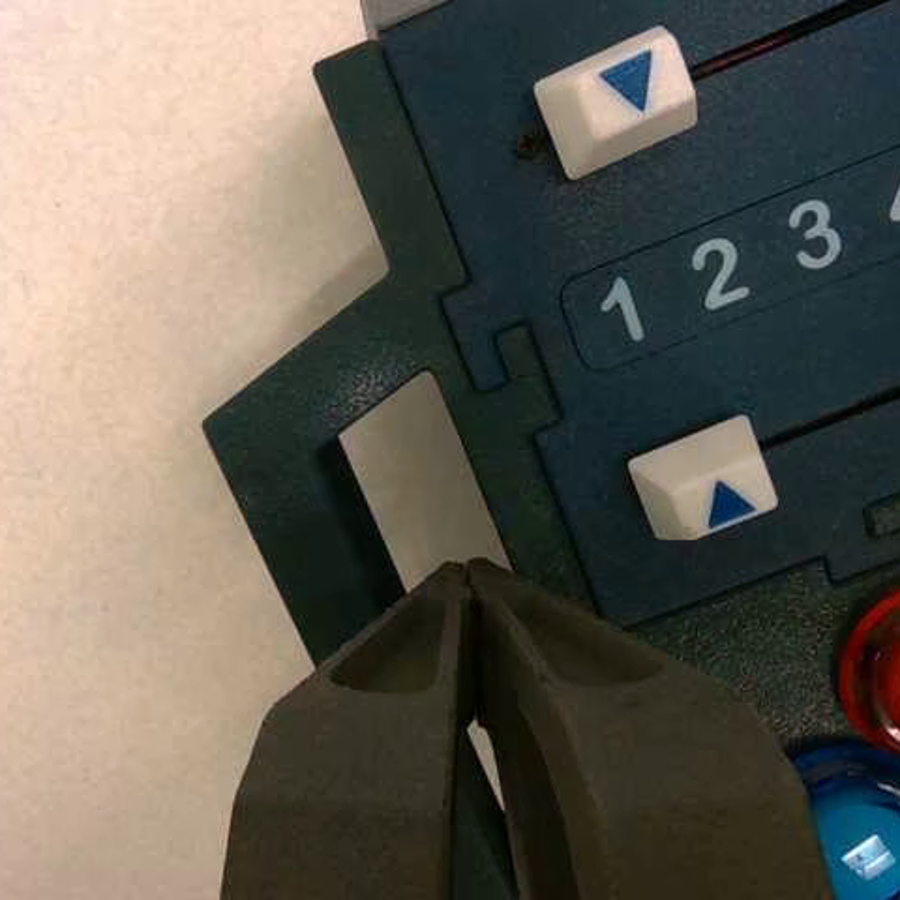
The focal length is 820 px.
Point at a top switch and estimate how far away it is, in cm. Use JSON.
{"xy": [619, 102], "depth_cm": 10.2}
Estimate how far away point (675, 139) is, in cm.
10.9
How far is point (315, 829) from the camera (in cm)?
7.0
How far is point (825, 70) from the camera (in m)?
0.107
